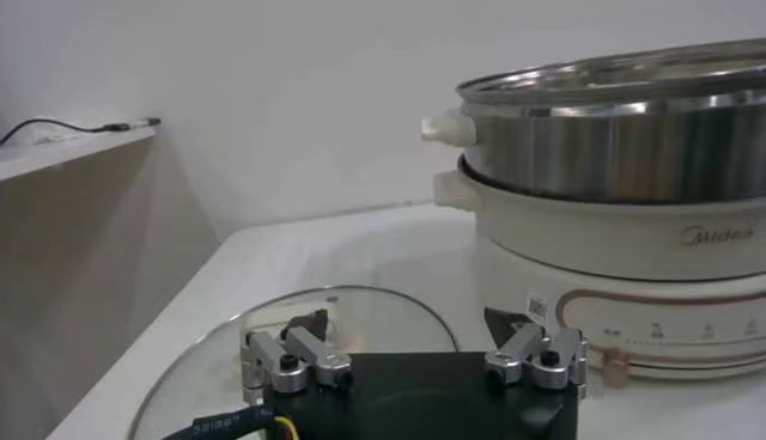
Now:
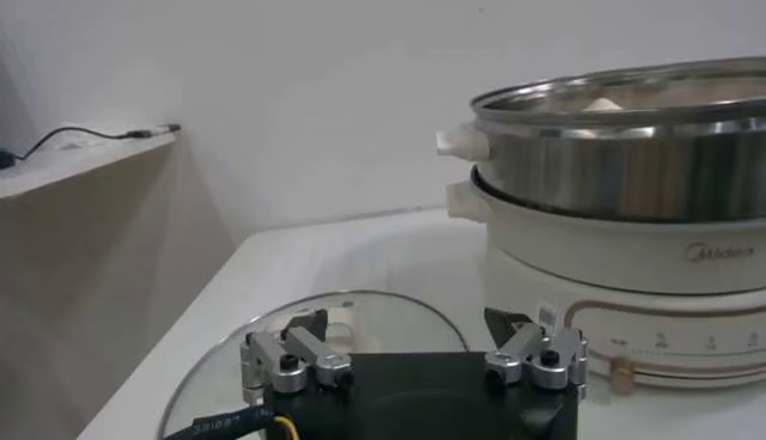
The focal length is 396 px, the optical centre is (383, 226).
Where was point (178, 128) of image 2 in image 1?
[159, 122]
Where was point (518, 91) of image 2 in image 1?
[506, 78]
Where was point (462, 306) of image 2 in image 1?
[452, 302]
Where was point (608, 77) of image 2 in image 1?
[598, 63]
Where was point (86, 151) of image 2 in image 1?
[60, 144]
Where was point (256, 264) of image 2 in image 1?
[240, 261]
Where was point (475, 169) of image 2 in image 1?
[463, 158]
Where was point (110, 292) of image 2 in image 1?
[90, 293]
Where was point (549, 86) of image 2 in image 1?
[538, 74]
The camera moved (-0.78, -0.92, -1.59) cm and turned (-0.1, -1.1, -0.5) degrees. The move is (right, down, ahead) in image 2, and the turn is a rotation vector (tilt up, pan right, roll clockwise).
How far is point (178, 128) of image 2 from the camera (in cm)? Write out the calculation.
Same point in image 1: (159, 122)
Lens distortion: small
Without the rotation = (159, 122) rotated by (0.1, 1.1, 0.5) degrees = (170, 120)
Parallax in x = 170 - 178 = -8 px, too small to triangulate
Depth by eye: about 69.1 cm
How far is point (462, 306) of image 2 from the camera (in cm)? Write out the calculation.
Same point in image 1: (452, 302)
Lens distortion: small
Without the rotation = (452, 302) rotated by (0.1, 1.1, 0.5) degrees = (459, 302)
Parallax in y = 302 - 306 = -4 px, too small to triangulate
Depth by eye: about 44.2 cm
